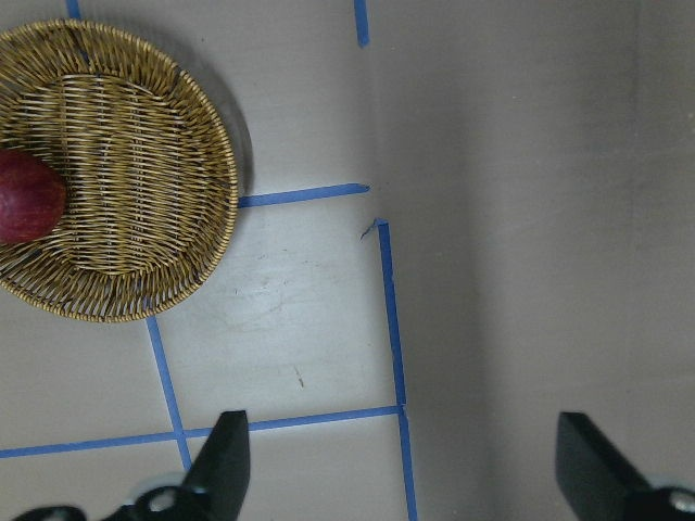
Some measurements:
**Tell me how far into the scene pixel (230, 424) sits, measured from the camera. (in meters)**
About 0.131 m.

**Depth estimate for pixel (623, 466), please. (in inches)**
Roughly 4.3 in from the viewpoint.

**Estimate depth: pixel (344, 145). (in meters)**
That's 0.460 m.

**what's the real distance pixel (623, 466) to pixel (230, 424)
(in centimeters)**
Looks like 9.3 cm.

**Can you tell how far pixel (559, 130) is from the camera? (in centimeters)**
Close to 46.0 cm.

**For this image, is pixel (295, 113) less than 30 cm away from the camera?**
No

